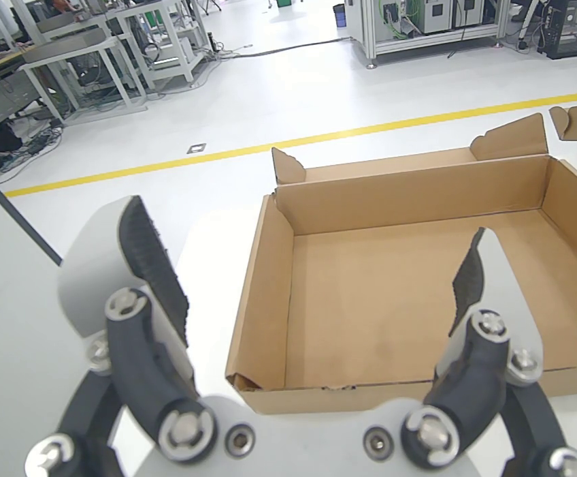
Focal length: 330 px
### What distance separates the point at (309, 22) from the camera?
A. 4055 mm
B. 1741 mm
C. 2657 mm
A

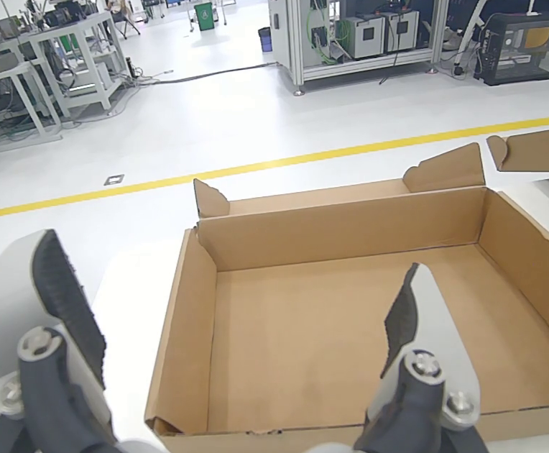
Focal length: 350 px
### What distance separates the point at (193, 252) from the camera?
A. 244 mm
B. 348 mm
B

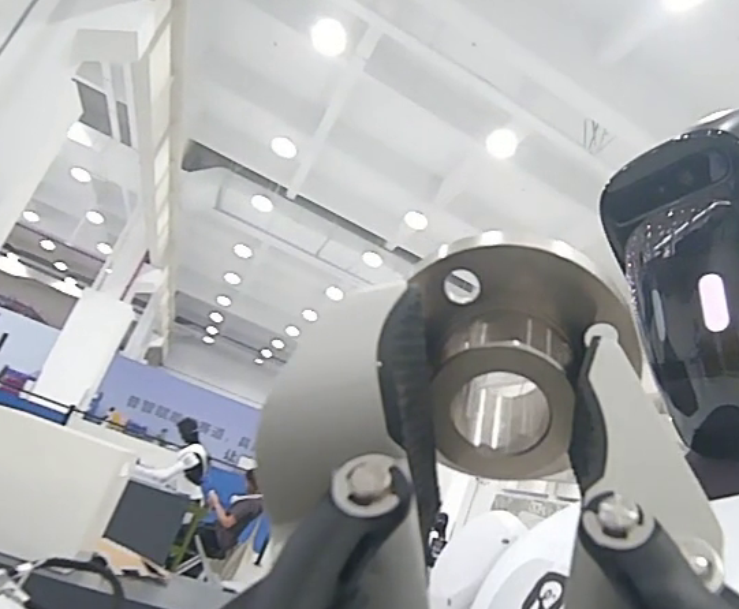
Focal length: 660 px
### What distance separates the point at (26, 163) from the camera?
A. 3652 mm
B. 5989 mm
B

